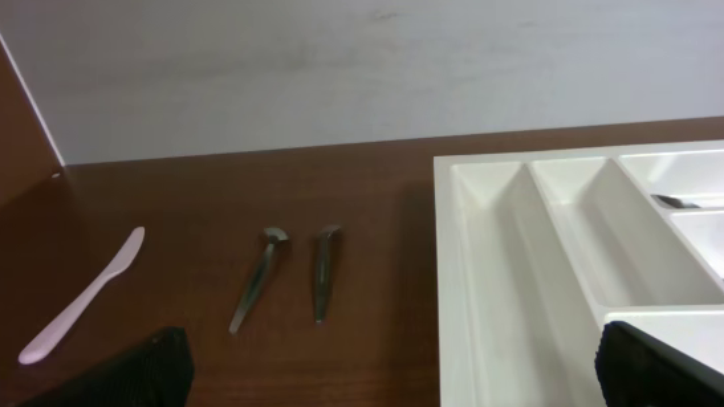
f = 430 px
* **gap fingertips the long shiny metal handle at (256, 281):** 31 centimeters
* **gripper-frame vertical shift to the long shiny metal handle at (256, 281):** down by 16 centimeters
